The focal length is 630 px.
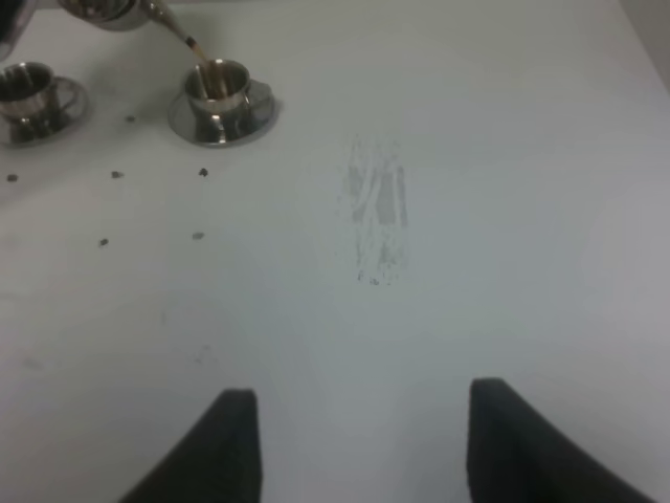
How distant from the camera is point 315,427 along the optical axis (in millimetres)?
369

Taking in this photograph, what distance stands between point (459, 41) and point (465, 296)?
298 millimetres

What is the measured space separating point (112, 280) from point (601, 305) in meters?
0.329

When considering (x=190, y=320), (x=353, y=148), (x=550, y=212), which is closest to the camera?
(x=190, y=320)

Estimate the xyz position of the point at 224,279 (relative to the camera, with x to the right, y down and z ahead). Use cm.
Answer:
(-7.5, 1.6, 43.9)

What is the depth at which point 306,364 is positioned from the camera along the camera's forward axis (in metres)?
0.395

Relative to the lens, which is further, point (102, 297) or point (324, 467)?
point (102, 297)

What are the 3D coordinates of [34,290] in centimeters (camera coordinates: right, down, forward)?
(-20.6, 2.4, 43.8)

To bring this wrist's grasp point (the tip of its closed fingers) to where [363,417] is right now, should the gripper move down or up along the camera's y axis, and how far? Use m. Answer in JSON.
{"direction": "down", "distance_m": 0.064}

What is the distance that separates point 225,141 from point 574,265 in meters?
0.289

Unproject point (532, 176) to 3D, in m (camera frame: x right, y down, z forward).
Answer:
(0.153, -0.061, 0.487)

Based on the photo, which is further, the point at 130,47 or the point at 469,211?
the point at 130,47

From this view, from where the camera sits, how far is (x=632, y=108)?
20.97 inches

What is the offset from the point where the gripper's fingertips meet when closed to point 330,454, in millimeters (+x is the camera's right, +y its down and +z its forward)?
(-6, 81, 238)

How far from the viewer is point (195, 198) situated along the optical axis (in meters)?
0.490

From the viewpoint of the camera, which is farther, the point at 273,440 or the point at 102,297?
the point at 102,297

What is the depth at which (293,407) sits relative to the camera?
1.239ft

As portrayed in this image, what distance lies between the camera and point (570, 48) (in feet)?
1.929

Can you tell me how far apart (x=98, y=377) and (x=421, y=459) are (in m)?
0.202

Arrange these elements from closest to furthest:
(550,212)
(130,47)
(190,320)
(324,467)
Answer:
(324,467), (190,320), (550,212), (130,47)

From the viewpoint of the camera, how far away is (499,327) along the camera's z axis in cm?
40.6

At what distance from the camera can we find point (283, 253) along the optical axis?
45.4 centimetres

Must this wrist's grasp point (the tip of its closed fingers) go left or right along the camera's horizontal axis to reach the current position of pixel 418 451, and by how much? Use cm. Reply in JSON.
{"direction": "right", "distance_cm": 4.4}

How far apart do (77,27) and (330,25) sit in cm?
26.1

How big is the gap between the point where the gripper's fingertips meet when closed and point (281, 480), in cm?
25.2

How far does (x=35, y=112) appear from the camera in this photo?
0.539m

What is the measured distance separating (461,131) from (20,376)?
37.2cm
